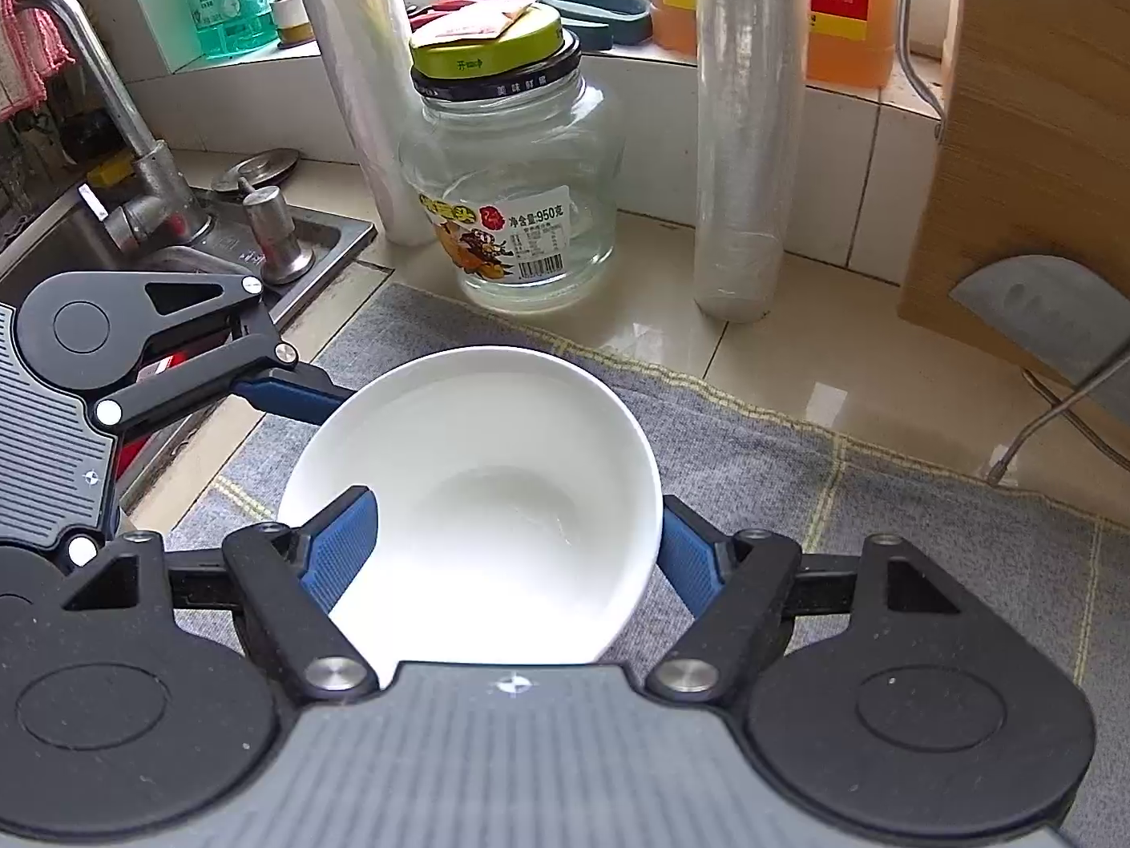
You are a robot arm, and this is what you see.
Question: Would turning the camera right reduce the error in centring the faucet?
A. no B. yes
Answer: A

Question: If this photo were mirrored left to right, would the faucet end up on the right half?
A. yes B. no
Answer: A

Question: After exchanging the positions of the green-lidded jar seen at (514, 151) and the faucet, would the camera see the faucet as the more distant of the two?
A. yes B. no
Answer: B

